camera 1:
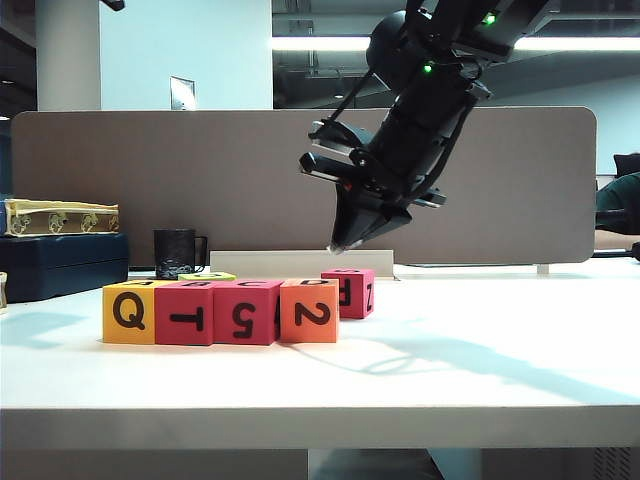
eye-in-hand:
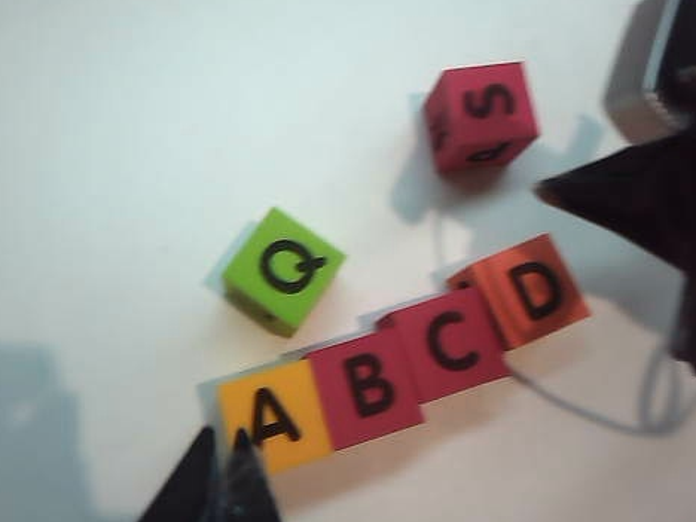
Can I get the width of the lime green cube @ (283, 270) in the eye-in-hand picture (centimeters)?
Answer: 5.3 cm
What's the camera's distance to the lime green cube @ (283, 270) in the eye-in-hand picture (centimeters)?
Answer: 37.2 cm
